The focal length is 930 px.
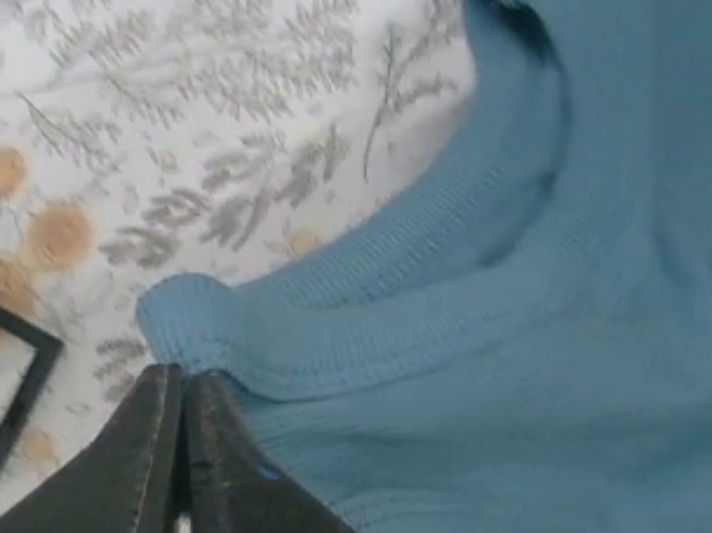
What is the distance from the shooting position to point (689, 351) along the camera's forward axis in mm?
280

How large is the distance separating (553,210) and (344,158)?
0.129 meters

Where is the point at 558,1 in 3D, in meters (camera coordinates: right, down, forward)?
(0.054, -0.072, 0.264)

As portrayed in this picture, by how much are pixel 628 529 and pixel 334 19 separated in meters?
0.217

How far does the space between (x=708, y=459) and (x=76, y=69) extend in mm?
280

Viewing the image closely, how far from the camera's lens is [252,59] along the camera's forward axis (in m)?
0.378

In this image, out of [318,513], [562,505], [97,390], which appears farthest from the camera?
[97,390]

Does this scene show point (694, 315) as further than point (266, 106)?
No

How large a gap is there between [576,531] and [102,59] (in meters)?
0.260

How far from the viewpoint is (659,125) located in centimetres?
29.5

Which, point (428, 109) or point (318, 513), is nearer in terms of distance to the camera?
point (318, 513)

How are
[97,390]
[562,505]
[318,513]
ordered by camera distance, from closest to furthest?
[318,513], [562,505], [97,390]

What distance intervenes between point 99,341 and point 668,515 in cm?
21.6

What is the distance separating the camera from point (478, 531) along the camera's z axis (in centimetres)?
26.8

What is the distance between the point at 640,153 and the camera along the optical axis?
10.66 inches

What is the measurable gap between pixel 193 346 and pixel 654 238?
172 millimetres

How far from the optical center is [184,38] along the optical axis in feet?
1.253

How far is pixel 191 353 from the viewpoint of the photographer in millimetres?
150

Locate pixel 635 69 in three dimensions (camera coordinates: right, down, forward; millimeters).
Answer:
(76, -54, 272)

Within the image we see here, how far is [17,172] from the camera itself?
38.2 cm

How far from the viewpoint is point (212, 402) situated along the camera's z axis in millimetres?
124

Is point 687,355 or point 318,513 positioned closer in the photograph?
point 318,513

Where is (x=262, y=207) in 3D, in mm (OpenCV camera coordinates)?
(-38, -23, 370)
